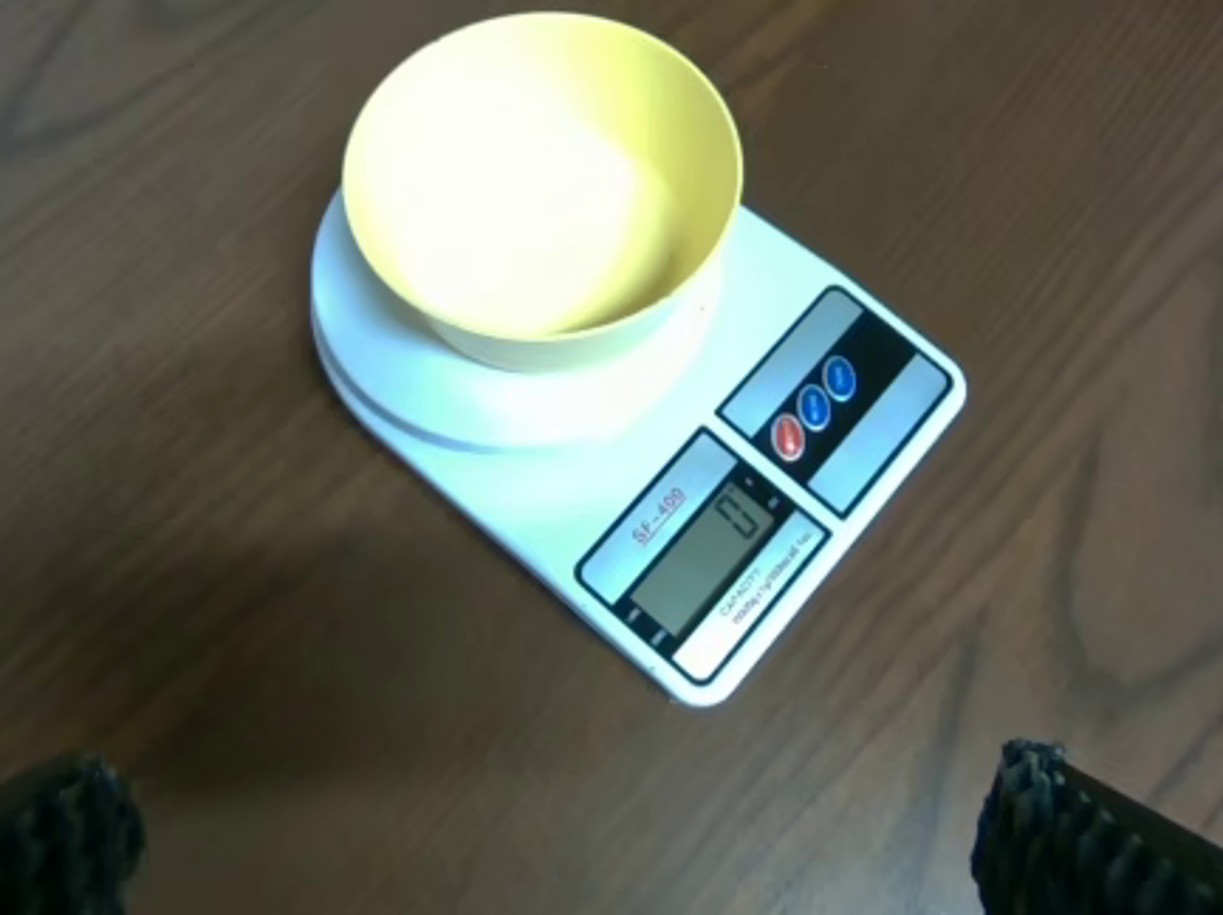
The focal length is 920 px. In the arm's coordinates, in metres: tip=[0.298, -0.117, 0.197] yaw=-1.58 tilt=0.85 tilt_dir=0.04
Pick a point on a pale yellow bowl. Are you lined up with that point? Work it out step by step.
Pale yellow bowl: pixel (540, 162)
Where the gripper would land, going straight down: (598, 845)
Gap right in the picture ≈ -0.016 m
Gap up in the picture ≈ 0.218 m
Picture right, in the arm's axes = (cos(yaw), sin(yaw)) = (cos(-1.58), sin(-1.58)) = (-0.009, -1.000)
Picture up, in the arm's axes = (-sin(yaw), cos(yaw)) = (1.000, -0.009)
Move = gap right · picture right + gap up · picture up = -0.016 · (-0.009, -1.000) + 0.218 · (1.000, -0.009) = (0.218, 0.014) m
Goal = tip + move = (0.298, -0.117) + (0.218, 0.014) = (0.516, -0.103) m
Distance to move = √(0.218² + 0.014²) = 0.218 m
Lined up (within 0.02 m)? 0.218 ≥ 0.02, so no
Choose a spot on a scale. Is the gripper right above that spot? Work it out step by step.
Scale: pixel (679, 473)
Where the gripper would land, going straight down: (598, 845)
Gap right in the picture ≈ 0.028 m
Gap up in the picture ≈ 0.114 m
Picture right, in the arm's axes = (cos(yaw), sin(yaw)) = (cos(-1.58), sin(-1.58)) = (-0.009, -1.000)
Picture up, in the arm's axes = (-sin(yaw), cos(yaw)) = (1.000, -0.009)
Move = gap right · picture right + gap up · picture up = 0.028 · (-0.009, -1.000) + 0.114 · (1.000, -0.009) = (0.114, -0.029) m
Goal = tip + move = (0.298, -0.117) + (0.114, -0.029) = (0.412, -0.146) m
Distance to move = √(0.114² + (-0.029)²) = 0.118 m
Lined up (within 0.02 m)? 0.118 ≥ 0.02, so no
